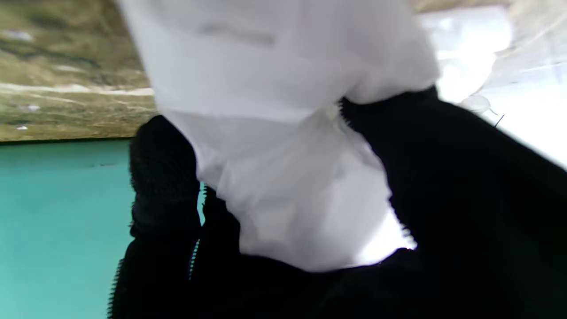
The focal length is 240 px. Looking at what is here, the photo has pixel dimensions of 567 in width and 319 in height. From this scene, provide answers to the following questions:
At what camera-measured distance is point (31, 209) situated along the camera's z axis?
5.00 inches

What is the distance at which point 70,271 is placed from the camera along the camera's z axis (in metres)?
0.13

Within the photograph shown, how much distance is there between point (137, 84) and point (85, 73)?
0.046 ft

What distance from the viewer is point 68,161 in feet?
0.46

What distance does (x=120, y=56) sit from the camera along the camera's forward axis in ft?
0.21

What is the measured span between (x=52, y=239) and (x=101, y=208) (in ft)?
0.09

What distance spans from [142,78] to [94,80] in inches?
0.60

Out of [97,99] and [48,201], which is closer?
[97,99]

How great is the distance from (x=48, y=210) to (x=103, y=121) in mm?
63

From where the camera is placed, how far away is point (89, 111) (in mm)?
103

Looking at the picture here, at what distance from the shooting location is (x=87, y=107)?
0.10 metres

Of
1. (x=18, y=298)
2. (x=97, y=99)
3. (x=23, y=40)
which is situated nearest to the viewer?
(x=23, y=40)

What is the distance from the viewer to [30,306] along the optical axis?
0.394 feet

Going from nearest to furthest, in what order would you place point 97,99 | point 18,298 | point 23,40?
point 23,40 → point 97,99 → point 18,298

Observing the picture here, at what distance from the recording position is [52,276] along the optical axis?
0.420 ft

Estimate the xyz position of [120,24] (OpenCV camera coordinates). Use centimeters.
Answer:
(-3.3, -2.9, 5.2)

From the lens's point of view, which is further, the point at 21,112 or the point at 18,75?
the point at 21,112

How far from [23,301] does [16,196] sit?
53mm

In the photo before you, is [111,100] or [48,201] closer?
[111,100]

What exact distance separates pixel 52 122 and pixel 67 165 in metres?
0.04

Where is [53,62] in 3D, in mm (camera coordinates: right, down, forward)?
(-58, -25, 62)

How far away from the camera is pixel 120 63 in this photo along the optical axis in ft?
0.22

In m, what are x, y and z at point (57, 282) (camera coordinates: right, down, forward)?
(-0.118, 0.067, 0.129)
